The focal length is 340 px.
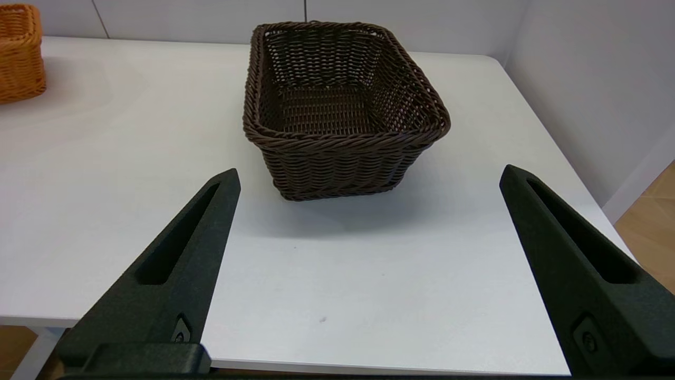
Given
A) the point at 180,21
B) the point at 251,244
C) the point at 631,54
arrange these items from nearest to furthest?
the point at 251,244, the point at 631,54, the point at 180,21

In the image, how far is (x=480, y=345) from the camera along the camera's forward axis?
25.9 cm

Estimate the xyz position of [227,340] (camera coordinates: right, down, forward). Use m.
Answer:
(-0.085, 0.113, 0.259)

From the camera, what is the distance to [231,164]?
1.373 feet

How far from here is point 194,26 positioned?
26.46 inches

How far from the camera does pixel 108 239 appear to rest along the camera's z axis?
0.328m

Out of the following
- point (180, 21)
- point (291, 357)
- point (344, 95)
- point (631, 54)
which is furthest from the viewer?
point (180, 21)

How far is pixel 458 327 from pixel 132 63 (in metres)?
0.697

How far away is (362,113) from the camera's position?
1.642 ft

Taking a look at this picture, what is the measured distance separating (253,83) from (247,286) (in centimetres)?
21.0

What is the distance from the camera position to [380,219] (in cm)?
35.4

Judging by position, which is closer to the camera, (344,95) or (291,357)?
(291,357)

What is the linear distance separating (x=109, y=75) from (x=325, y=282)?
1.865 feet

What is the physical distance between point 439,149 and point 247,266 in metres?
0.285

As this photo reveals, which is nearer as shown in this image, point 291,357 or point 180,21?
point 291,357

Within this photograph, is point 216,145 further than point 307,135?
Yes

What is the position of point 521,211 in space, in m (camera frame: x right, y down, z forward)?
(0.059, 0.006, 0.109)

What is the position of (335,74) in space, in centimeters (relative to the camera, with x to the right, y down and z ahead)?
(-0.5, -18.9, 54.4)

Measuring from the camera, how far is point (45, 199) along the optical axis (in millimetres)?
368

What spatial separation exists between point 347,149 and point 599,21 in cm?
40.9

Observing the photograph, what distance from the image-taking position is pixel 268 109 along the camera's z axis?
0.382 meters

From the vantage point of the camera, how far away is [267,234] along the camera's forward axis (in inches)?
13.27

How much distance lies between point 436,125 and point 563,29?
14.41 inches
